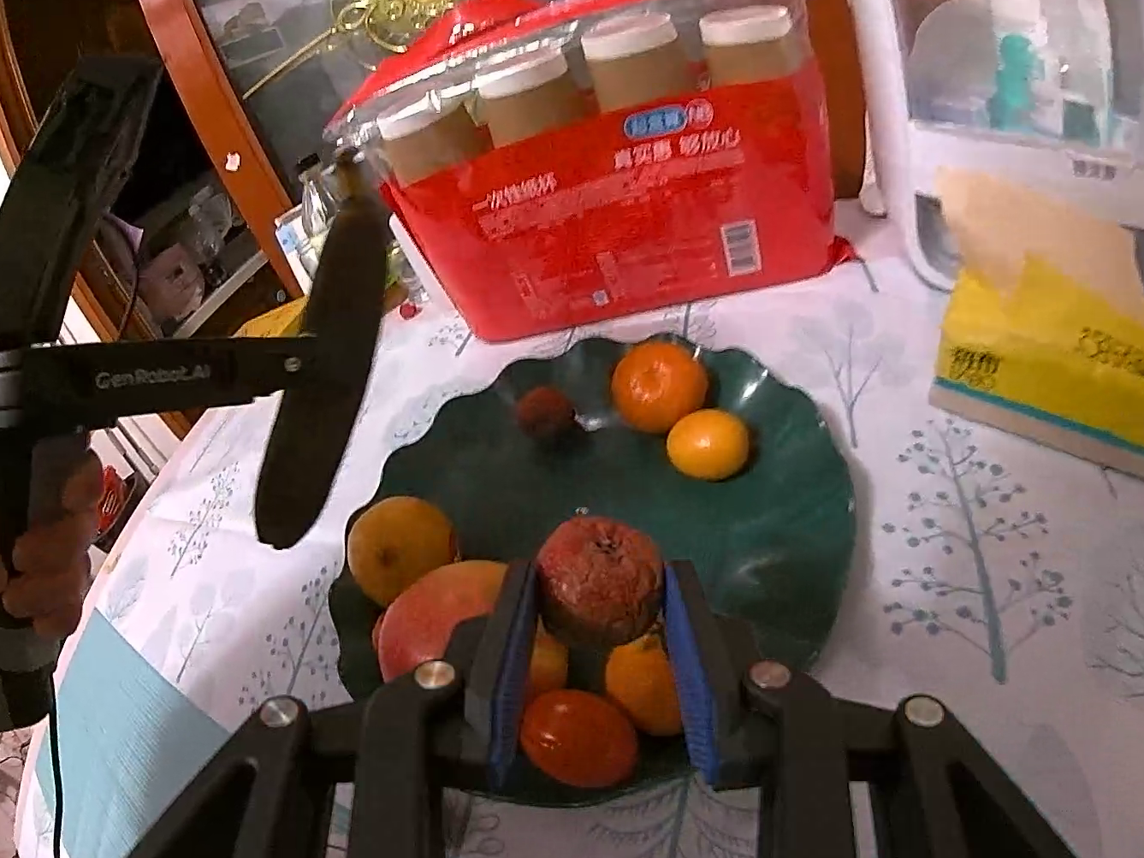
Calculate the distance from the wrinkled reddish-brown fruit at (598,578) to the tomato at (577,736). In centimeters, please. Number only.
6.0
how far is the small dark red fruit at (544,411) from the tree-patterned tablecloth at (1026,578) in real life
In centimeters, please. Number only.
23.9
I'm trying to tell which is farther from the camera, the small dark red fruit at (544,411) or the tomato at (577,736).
small dark red fruit
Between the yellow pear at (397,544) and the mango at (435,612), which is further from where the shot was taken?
yellow pear
